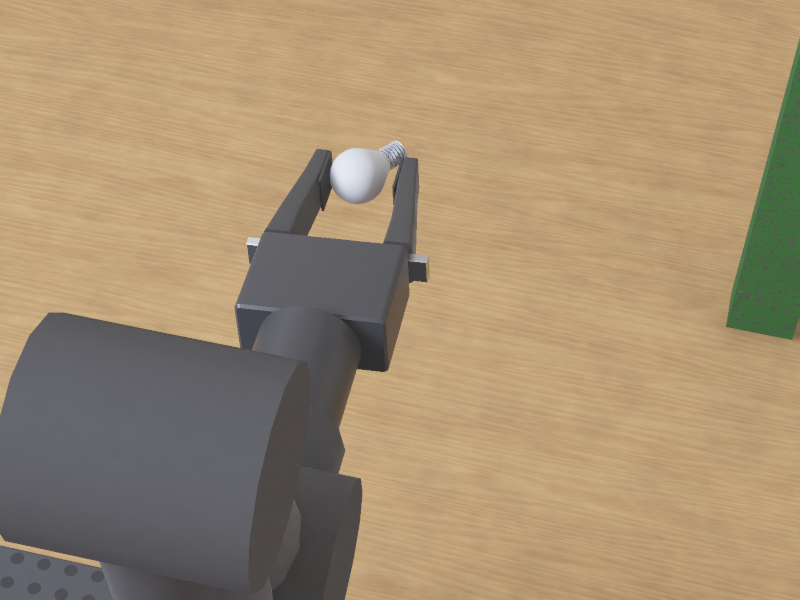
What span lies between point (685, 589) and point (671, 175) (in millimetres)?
590

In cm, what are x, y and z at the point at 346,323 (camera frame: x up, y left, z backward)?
(-1.2, 2.7, -94.2)

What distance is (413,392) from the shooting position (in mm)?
2078

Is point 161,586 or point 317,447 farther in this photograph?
point 317,447

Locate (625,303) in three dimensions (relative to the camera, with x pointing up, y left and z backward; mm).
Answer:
(-4, -265, -2168)

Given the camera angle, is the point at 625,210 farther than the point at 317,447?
Yes

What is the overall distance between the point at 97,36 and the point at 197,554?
1.864 meters

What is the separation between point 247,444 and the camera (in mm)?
632

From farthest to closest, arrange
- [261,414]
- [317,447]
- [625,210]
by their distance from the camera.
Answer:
[625,210]
[317,447]
[261,414]

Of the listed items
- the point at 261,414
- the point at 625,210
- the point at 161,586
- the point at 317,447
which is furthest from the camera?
the point at 625,210

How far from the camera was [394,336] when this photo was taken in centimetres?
96.8

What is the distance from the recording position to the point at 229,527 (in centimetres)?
63.3

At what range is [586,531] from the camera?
197.0 centimetres

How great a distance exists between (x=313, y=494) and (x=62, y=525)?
19.6 centimetres

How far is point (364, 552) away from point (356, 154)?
0.970m

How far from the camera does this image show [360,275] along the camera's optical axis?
96.1 cm

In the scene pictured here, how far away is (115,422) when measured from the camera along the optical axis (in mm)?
637

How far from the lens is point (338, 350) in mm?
924

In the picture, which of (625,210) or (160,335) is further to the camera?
(625,210)

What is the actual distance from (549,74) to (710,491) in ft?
2.157

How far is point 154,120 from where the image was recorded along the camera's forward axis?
2.333 metres

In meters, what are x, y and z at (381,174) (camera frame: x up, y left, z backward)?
(0.071, 0.010, -1.042)

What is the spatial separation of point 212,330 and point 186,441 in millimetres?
1498
